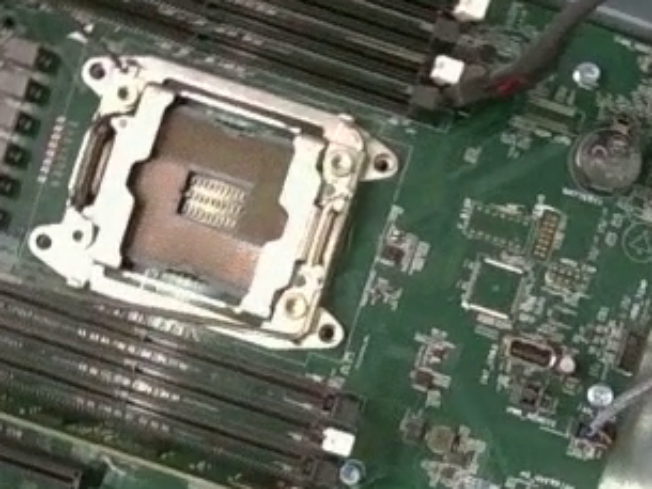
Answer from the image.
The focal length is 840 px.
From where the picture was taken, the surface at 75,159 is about 283 millimeters away.
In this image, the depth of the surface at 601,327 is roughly 257 millimeters.
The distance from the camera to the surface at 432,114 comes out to 270 millimeters.
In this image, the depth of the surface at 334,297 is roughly 269 millimeters.
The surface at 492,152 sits 267 millimeters from the camera.
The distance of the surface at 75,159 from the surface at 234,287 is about 65 millimeters.
